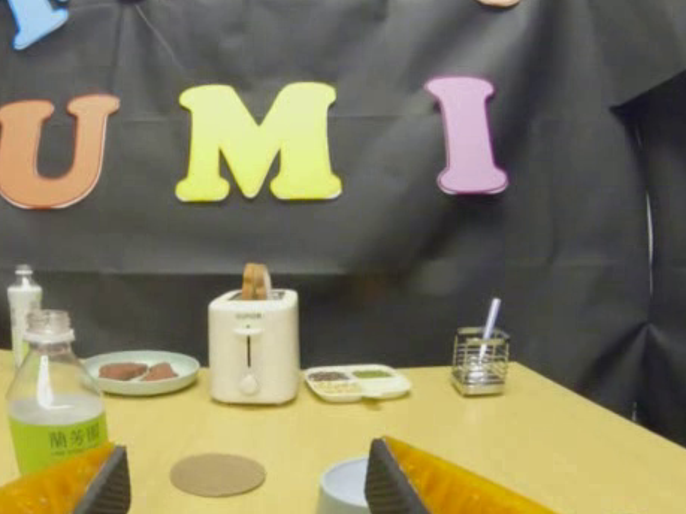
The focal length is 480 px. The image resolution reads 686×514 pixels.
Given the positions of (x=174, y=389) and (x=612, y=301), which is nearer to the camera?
(x=174, y=389)

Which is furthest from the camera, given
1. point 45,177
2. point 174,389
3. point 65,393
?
point 45,177

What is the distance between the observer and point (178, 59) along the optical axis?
3.049 ft

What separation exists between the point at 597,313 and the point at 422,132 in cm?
61.5

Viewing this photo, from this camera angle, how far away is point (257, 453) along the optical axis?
0.48 meters

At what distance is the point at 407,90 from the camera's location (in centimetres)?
98.2

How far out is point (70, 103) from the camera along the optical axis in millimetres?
906

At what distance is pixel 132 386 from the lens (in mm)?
640

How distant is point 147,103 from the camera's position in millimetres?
931

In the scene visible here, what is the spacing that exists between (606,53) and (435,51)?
49.4 centimetres

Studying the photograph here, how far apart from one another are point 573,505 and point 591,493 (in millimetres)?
31

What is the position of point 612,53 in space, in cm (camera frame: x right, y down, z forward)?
(72.3, -58.1, 98.1)

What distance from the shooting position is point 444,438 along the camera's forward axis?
0.53 meters

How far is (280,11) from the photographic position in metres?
0.94

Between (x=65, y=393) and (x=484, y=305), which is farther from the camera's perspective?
(x=484, y=305)

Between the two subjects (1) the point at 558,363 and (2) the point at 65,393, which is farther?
(1) the point at 558,363

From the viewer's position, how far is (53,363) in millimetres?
234

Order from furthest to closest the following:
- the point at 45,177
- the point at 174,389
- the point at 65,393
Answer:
the point at 45,177 > the point at 174,389 > the point at 65,393

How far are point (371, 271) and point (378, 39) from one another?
585 mm

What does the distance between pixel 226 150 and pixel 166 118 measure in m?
0.16

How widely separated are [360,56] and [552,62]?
0.48 meters

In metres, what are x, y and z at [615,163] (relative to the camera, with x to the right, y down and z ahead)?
(0.665, -0.247, 0.999)

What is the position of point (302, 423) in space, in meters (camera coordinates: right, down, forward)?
(-0.045, 0.247, 0.589)
